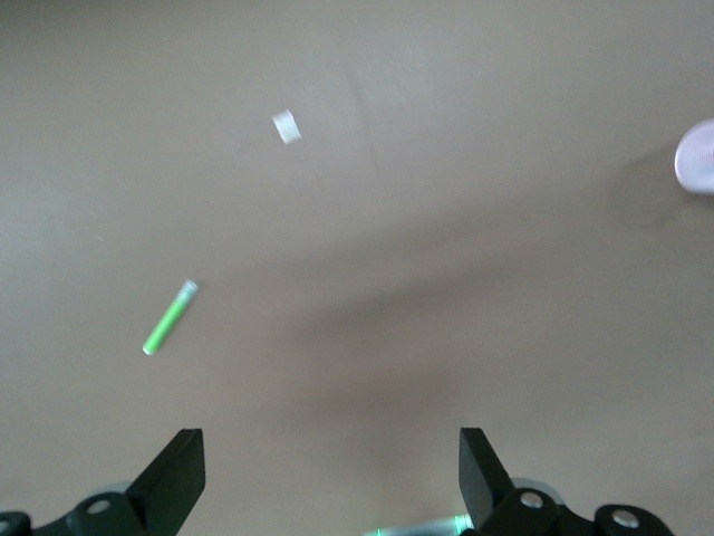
Under 12 inches from the camera, the point at x=353, y=242? Yes or no? No.
Not the pixel distance, the real one: how far is the green pen located at x=171, y=316 from the point at x=353, y=242, in inches? Leave out the unit. 11.1
please estimate depth for the green pen located at x=171, y=316
In inches, please. Leave out the unit. 24.1
For this image, determine the depth of the point at x=633, y=461. In inches, please. Leave out the unit. 25.3
I'd like to know the distance between the point at x=465, y=325 and the point at x=633, y=461. In inches, please. Leave out the unit. 13.4
Tell me the distance from the viewpoint to the point at x=169, y=388. In inches, please. Leave out the unit. 25.6
How far is the point at x=465, y=325 from me, looking through this camera, in inches? Leave out the unit. 23.5
